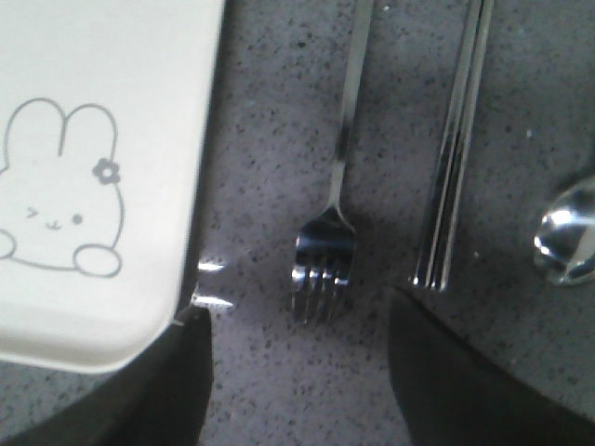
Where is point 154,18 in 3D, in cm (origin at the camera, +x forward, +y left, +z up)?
(19.7, 6.0, 8.3)

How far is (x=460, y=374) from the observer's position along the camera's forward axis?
0.079 meters

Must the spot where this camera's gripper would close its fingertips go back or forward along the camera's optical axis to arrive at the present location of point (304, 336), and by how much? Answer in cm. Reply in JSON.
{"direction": "forward", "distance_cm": 8.2}

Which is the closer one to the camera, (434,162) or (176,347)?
(176,347)

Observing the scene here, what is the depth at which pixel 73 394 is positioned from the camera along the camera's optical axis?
20.1 centimetres

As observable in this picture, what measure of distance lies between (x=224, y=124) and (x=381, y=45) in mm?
75

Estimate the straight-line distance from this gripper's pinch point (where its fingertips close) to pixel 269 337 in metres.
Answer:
0.087

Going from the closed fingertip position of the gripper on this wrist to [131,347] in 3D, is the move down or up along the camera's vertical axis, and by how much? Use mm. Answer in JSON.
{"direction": "down", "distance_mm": 25}

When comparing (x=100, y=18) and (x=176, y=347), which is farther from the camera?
(x=100, y=18)

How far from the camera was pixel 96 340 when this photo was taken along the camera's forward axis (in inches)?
7.73

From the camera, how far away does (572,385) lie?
0.198 meters

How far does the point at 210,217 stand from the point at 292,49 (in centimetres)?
8.1

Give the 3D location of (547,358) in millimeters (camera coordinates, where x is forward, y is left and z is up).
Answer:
(198, -108, -62)

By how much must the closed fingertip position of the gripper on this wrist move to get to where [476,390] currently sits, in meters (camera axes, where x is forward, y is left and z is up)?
(-0.043, -0.026, 0.003)

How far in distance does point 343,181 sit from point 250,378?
94 mm

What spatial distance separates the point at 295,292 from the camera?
0.649ft

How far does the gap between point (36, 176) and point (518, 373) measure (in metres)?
0.223

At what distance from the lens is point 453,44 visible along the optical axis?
0.197 m

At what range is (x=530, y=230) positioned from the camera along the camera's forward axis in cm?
19.7

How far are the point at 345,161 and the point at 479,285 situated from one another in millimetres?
78

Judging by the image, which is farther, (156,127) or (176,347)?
(156,127)

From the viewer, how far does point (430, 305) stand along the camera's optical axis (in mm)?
198

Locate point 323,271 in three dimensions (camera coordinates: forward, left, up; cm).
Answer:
(19.6, -1.2, -2.6)

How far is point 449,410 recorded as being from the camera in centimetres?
7.9

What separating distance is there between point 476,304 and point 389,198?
59 mm
